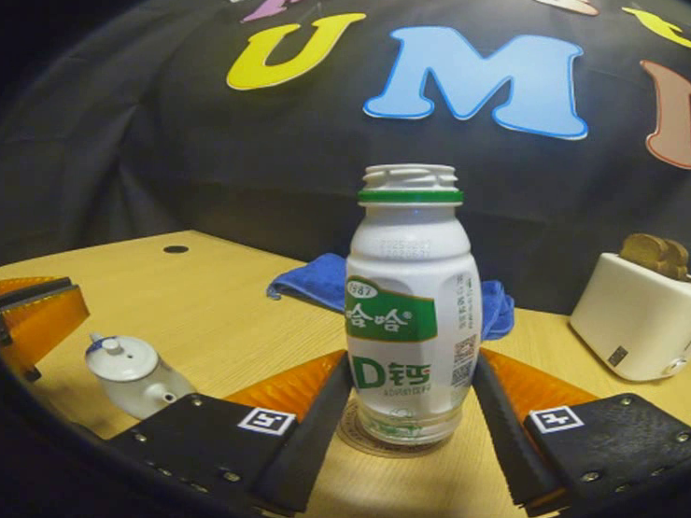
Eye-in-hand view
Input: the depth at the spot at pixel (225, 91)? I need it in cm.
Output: approximately 61.8 centimetres
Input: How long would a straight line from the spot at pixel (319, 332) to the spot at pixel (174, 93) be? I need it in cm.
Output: approximately 83.3 centimetres
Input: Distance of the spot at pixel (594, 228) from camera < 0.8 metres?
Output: yes
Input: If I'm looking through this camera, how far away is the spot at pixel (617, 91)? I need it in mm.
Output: approximately 281 millimetres
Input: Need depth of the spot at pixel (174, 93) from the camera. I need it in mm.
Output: approximately 640 millimetres
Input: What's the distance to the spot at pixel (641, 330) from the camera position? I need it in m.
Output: approximately 0.187 metres
